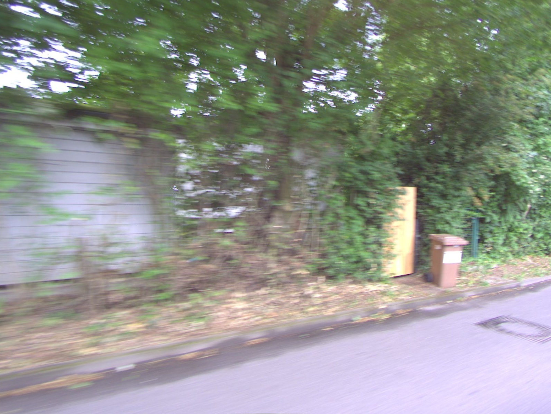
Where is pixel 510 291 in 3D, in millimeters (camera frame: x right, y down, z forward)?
(4448, 1540, 6511)

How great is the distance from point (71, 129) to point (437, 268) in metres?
6.32

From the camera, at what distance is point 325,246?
5677 millimetres

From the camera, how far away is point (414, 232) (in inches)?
284

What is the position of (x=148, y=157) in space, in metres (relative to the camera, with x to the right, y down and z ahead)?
(-1.46, -0.54, 3.85)

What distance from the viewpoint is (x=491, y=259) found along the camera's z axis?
8.22 m

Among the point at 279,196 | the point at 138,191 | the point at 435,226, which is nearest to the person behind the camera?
the point at 138,191

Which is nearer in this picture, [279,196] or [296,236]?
[279,196]

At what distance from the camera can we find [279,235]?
5325 millimetres

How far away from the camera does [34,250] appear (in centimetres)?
343

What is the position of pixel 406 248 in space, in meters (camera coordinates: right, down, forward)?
(2.68, 0.83, 7.02)

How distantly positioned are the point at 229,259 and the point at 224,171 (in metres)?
1.38

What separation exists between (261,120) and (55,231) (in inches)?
116

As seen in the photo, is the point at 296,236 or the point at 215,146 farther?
the point at 296,236

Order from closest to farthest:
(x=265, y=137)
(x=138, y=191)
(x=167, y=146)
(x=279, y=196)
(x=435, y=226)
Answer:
(x=167, y=146) → (x=138, y=191) → (x=265, y=137) → (x=279, y=196) → (x=435, y=226)

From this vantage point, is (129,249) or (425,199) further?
(425,199)

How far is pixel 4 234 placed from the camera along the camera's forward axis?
3.96 metres

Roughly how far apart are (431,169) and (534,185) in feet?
10.4

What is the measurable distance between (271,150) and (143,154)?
2.22m

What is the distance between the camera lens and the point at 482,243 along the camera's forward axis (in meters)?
8.32

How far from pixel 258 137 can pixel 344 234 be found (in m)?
2.10

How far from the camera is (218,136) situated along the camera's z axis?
14.7ft

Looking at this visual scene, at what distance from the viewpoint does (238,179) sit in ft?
16.4
